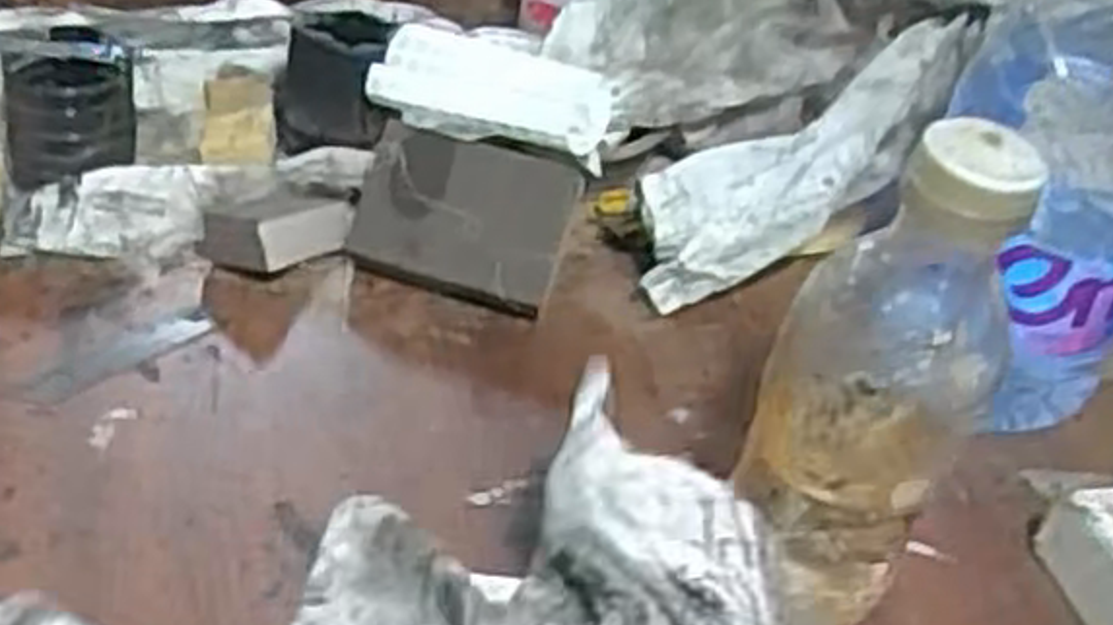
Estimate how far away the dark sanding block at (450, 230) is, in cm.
68.0
